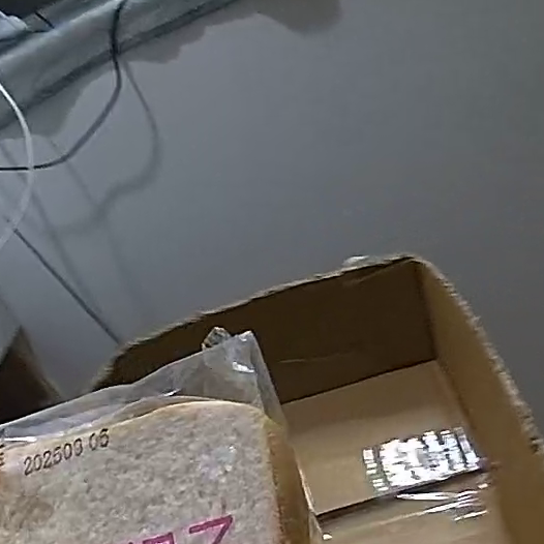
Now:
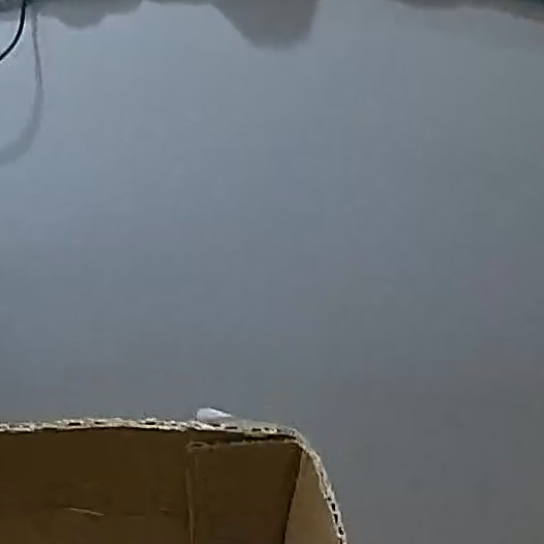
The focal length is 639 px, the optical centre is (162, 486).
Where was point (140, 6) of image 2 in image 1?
[204, 32]
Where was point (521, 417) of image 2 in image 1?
out of view
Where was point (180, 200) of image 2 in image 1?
[293, 174]
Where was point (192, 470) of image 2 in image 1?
[355, 305]
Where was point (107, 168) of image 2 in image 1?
[227, 165]
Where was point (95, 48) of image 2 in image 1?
[183, 73]
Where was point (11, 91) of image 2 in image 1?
[129, 127]
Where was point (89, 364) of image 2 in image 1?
hidden
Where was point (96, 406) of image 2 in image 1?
hidden
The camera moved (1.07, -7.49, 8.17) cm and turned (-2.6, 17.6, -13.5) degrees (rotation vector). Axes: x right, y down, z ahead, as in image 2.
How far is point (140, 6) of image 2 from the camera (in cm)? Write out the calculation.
Match in image 1: (204, 32)
Lens distortion: too large to triangulate
Estimated depth ≈ 34.3 cm
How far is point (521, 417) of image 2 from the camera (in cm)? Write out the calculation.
Match in image 1: out of view, so can't triangulate
Estimated depth ≈ 51.4 cm
